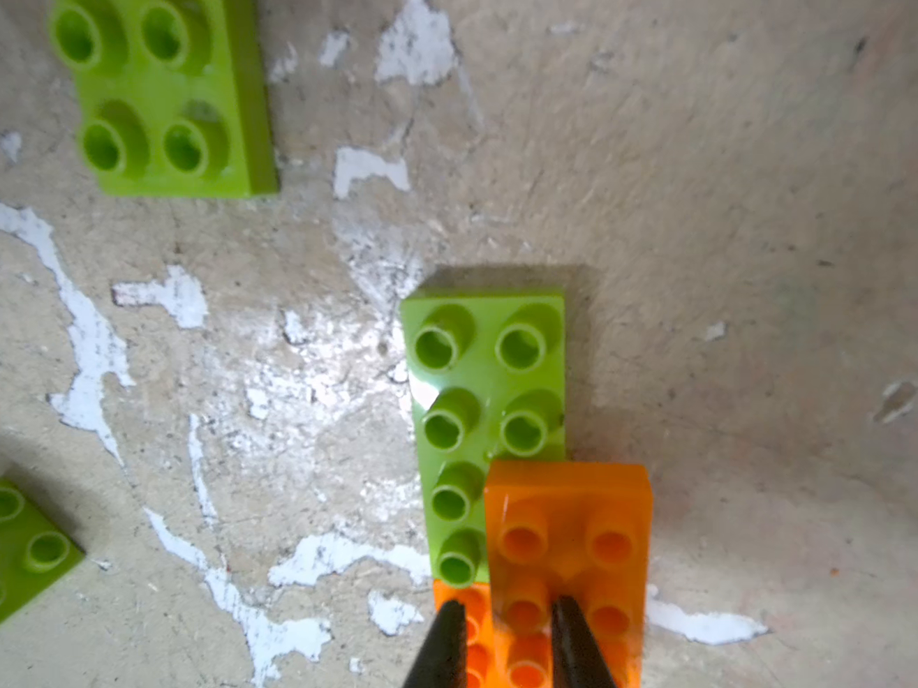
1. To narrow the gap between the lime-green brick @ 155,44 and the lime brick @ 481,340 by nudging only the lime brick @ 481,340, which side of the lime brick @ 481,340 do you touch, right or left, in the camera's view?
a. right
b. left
a
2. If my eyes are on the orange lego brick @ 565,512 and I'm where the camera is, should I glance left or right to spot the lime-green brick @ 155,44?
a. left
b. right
a
